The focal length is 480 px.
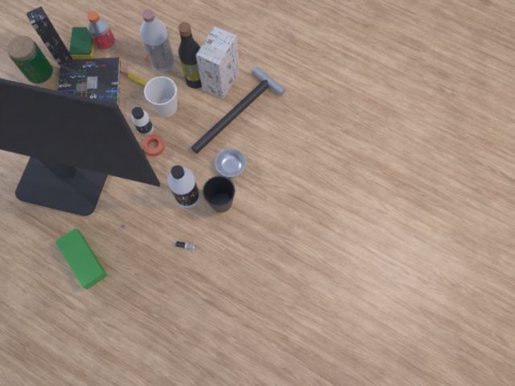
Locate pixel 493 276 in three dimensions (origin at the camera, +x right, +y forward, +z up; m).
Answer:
(0.592, 1.193, -0.209)

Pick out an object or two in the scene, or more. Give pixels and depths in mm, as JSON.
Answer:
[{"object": "bottle", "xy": [156, 42], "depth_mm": 1264}]

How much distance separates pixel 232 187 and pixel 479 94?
0.77m

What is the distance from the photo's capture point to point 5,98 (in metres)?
0.84

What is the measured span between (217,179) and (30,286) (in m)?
0.54

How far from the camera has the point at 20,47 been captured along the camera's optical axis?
4.164 feet

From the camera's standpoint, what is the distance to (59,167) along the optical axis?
1.20 meters

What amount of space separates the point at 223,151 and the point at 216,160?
0.099ft

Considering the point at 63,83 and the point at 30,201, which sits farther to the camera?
the point at 63,83

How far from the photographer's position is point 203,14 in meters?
1.46

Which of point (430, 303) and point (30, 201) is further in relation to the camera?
point (30, 201)

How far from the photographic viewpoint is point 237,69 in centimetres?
136.4

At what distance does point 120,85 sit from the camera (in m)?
1.38

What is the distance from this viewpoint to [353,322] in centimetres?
115.6

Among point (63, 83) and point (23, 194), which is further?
point (63, 83)

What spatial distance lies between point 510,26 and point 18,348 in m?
1.63

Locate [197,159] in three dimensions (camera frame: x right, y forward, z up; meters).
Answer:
(-0.163, 1.298, 0.091)

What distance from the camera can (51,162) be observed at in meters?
1.18
